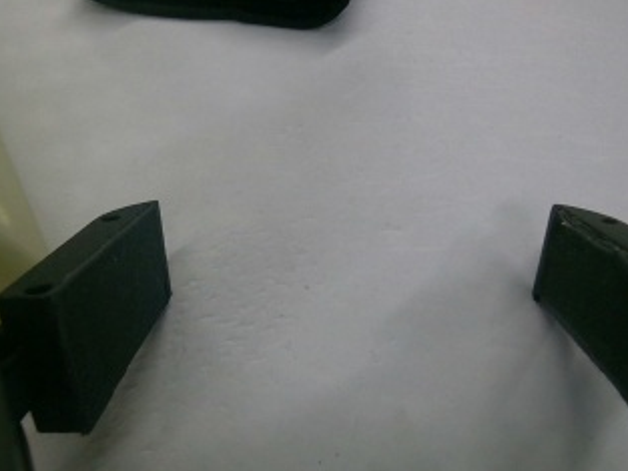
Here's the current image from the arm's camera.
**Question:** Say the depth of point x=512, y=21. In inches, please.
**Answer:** Maybe 5.6 in.

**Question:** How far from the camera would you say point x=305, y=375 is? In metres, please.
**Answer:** Looks like 0.093 m.

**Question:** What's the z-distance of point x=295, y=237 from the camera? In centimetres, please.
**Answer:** Roughly 10.7 cm from the viewpoint.

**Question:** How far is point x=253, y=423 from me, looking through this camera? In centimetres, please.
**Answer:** 8.9 cm from the camera.

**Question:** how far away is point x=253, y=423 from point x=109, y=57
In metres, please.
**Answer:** Straight line: 0.114 m.

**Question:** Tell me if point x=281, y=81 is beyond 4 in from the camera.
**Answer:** Yes

